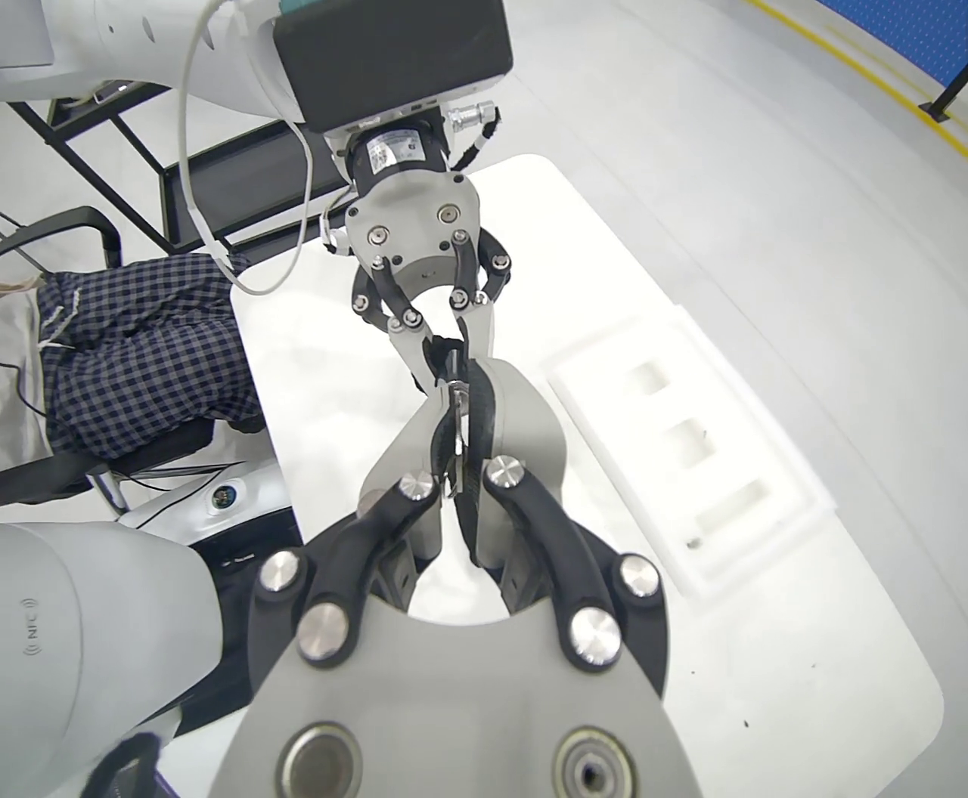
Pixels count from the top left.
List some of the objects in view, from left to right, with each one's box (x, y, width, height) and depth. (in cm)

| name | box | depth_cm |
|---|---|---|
| black metal cart | [8, 82, 337, 180] | 96.5 |
| white foam tray | [549, 307, 286, 289] | 41.7 |

